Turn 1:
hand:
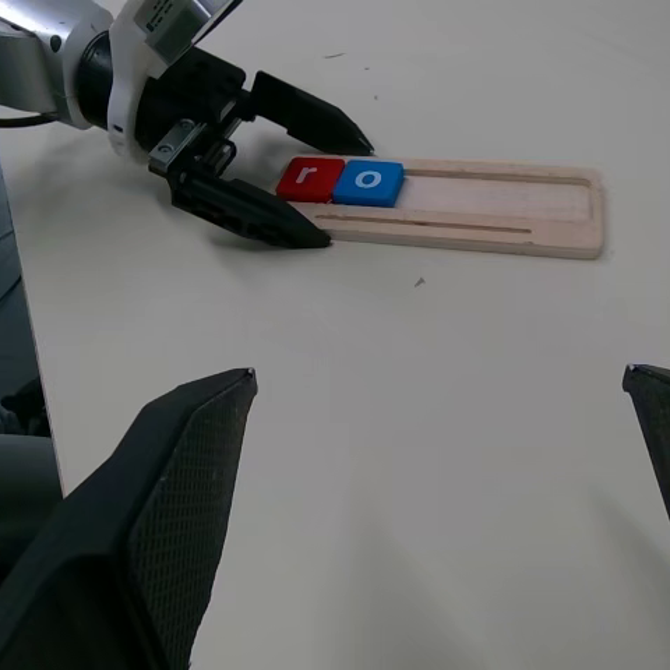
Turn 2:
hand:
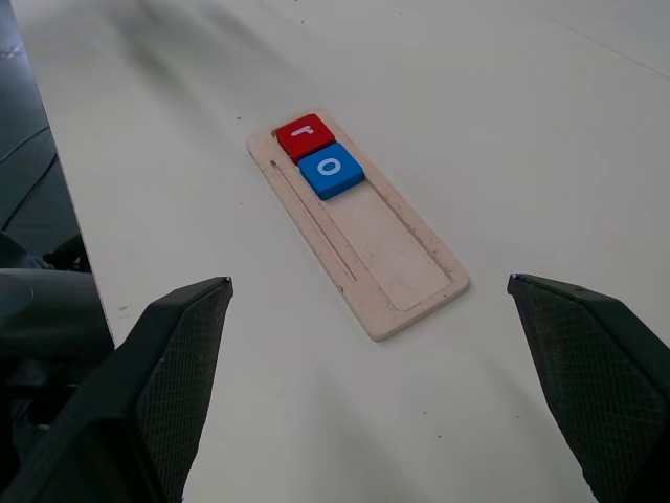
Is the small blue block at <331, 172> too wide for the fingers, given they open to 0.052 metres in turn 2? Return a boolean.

false

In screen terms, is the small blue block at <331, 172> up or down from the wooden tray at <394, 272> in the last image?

up

